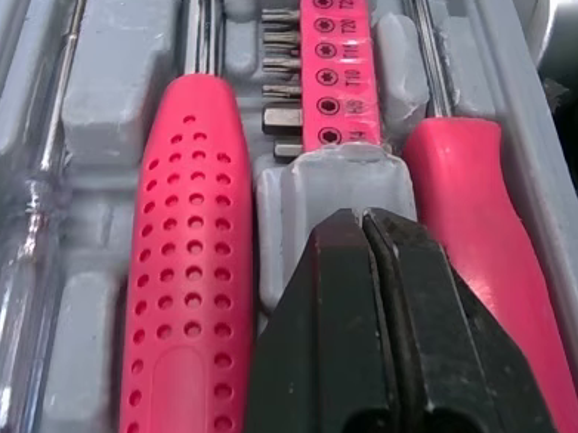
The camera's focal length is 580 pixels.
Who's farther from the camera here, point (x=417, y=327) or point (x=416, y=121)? Point (x=416, y=121)
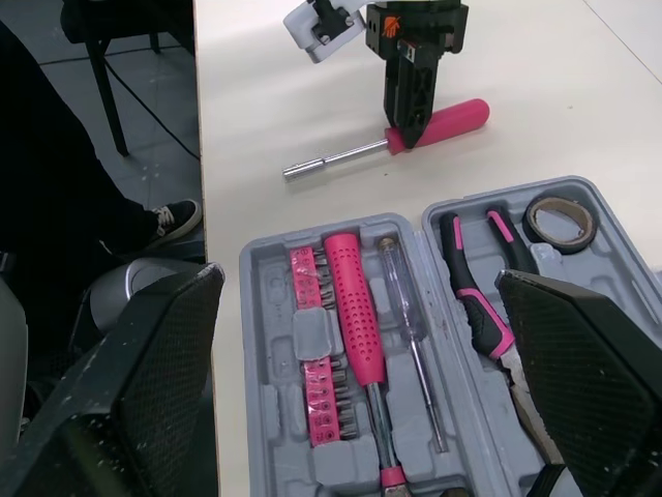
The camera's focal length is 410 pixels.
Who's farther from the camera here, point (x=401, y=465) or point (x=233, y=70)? Point (x=233, y=70)
